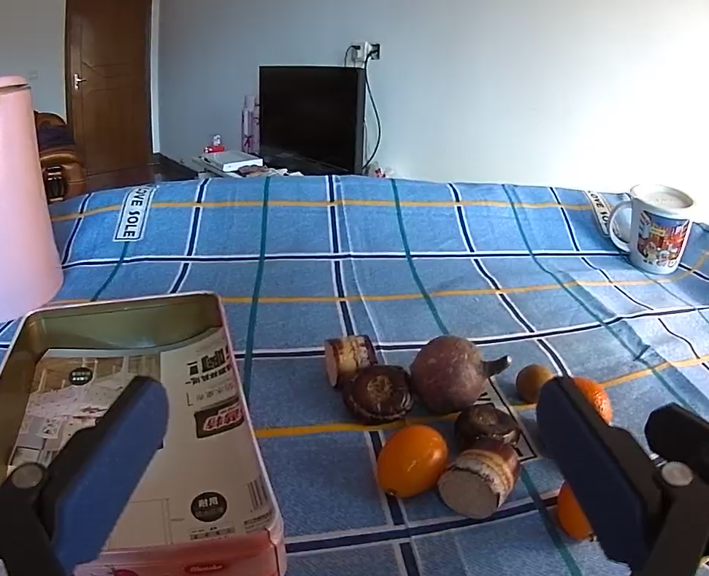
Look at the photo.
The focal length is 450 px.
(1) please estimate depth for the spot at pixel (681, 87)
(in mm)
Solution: The spot at pixel (681, 87) sits about 885 millimetres away.
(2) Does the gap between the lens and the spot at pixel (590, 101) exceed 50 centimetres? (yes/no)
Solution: yes
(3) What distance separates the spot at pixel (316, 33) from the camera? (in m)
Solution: Roughly 1.916 metres.
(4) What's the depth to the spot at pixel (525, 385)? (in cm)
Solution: About 28.1 centimetres.
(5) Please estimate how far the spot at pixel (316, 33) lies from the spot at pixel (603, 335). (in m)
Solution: Approximately 2.062 metres.
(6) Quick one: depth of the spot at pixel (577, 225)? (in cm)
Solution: Estimated at 54.2 centimetres.
